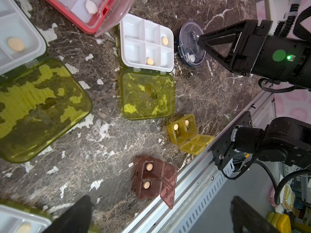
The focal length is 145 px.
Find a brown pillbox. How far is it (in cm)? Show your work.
Location: (148, 178)
Opposite edges: (132, 174), (175, 186)
Span in the image = √((175 - 132)² + (186 - 174)²) = 45 px
Real span ≈ 7.2 cm
Distance = focal length × real span / span in the image = 145 × 7.2 / 45 = 23.2 cm
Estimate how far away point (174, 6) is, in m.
0.26
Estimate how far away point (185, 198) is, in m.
0.31
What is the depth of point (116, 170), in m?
0.22
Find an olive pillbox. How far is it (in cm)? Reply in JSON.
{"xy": [182, 129], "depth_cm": 26.9}
